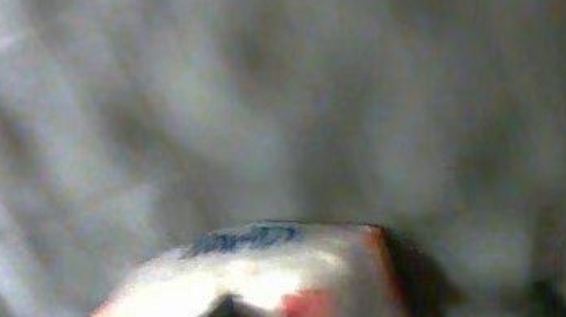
Which sits further from the lens, the spot at (134, 133) or the spot at (499, 108)? Return JSON.
Answer:
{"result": "spot at (134, 133)"}
Report the depth value at the spot at (334, 231). (Unit: millimetres) Return JSON.
Answer:
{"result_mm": 94}
Depth of the spot at (282, 314) from the viewer? (Unit: millimetres) Return JSON.
Answer:
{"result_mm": 80}
Depth-wise, which is further back, the spot at (558, 25) or the spot at (41, 139)? Return JSON.
Answer:
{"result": "spot at (41, 139)"}
Estimate depth: the spot at (521, 108). (Unit: millimetres) Return JSON.
Answer:
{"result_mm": 84}
distance the spot at (134, 133) and the spot at (282, 314)
(Unit: millimetres) Return JSON.
Answer:
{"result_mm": 47}
Distance, the spot at (41, 139) to the spot at (334, 231)? (Unit: millimetres) Return JSON.
Answer:
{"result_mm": 60}
